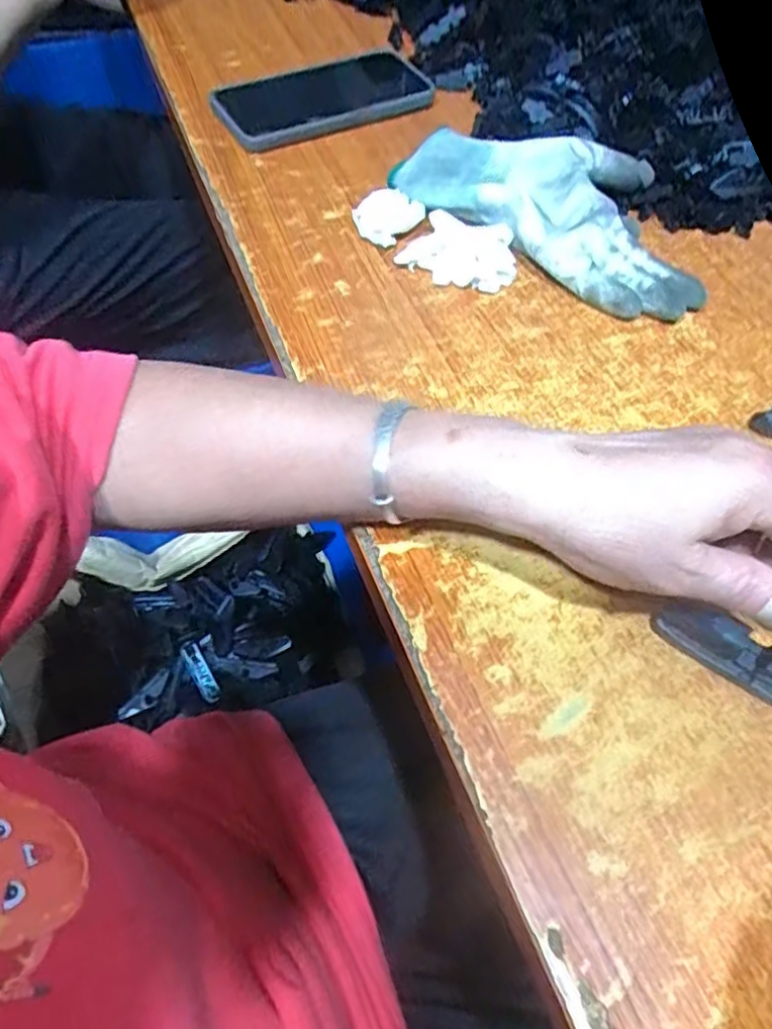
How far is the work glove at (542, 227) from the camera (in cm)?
42.9
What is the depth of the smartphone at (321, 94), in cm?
50.5
